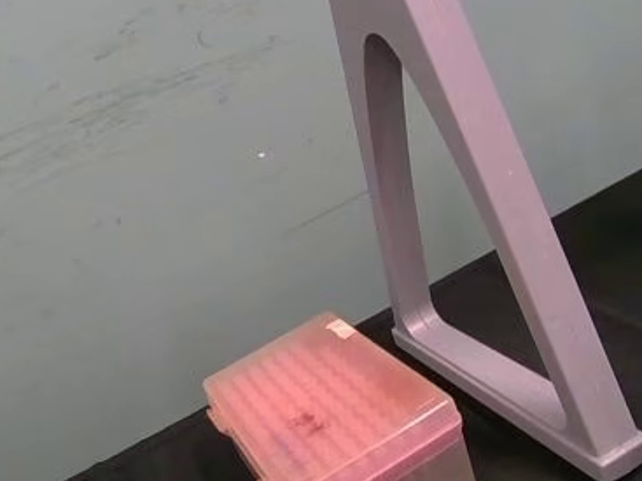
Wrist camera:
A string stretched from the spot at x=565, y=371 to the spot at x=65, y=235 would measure 51.0 cm.
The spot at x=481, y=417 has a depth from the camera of 33.8 cm.
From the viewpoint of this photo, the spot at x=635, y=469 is 27.6 cm away.
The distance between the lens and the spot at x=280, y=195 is 72.6 cm.
